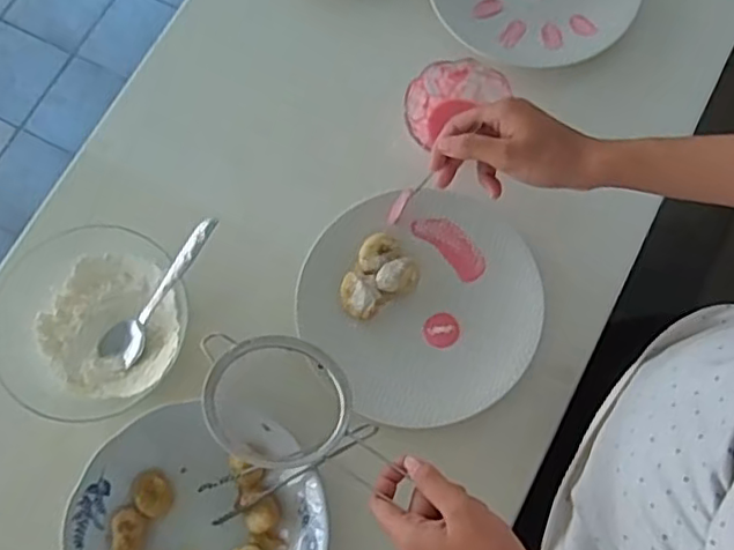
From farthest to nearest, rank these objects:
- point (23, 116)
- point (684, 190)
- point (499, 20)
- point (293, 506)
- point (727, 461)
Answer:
point (23, 116)
point (499, 20)
point (293, 506)
point (684, 190)
point (727, 461)

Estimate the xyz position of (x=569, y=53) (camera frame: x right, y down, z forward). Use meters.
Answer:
(0.188, -0.205, 0.653)

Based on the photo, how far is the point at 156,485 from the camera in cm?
56.3

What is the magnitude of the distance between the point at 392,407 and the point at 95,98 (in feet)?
4.335

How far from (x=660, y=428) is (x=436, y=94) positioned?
0.374m

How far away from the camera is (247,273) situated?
0.639m

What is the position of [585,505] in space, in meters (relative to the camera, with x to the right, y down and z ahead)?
(0.140, 0.148, 0.440)

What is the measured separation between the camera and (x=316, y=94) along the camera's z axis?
26.81 inches

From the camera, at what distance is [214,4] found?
69.4 cm

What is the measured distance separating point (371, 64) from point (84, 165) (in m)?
0.280

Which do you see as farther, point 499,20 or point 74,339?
point 499,20

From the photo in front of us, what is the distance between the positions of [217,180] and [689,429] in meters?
0.487

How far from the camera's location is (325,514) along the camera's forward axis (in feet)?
1.750

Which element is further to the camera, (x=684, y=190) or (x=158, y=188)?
(x=158, y=188)

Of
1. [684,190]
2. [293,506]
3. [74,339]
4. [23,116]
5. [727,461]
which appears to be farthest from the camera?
[23,116]

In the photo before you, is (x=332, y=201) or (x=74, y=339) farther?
(x=332, y=201)

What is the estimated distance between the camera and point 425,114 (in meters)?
0.646

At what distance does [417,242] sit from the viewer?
0.618 m

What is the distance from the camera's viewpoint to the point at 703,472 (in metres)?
0.353

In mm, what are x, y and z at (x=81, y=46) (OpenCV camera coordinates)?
(-626, -501, 1620)

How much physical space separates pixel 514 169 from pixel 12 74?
1463 millimetres

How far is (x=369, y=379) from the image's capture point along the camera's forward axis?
57.8cm

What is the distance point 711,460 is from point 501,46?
1.455ft
